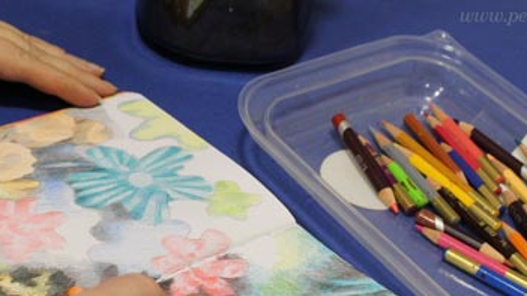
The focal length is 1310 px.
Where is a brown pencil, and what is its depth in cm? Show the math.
Pixel: (367, 163)
Opposite edges: (335, 116), (398, 212)
Size in pixels = √((398 - 335)² + (212 - 116)²) = 115 px
Real size ≈ 5.6 cm
Depth = focal length · real size / size in pixels = 1310 · 5.6 / 115 = 63.8 cm
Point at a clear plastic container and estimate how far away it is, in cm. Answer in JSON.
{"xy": [496, 113], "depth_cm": 69.1}
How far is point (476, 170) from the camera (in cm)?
65.0
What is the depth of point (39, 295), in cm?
53.3
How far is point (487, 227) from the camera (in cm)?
61.6
